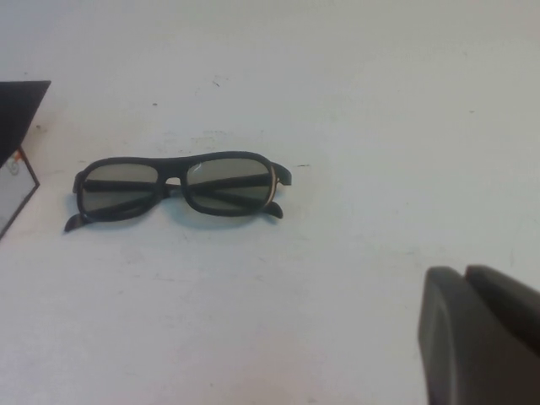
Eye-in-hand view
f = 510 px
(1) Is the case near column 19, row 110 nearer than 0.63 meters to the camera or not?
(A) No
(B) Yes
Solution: B
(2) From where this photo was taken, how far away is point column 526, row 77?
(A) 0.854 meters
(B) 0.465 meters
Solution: B
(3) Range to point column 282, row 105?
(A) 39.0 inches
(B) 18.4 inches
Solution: B
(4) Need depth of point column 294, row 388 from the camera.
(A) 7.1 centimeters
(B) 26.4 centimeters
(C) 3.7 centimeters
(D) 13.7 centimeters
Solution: B
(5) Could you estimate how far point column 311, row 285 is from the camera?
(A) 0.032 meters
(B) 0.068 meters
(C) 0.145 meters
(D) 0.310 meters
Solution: D
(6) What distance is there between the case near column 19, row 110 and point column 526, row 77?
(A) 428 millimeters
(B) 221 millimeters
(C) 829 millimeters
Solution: A
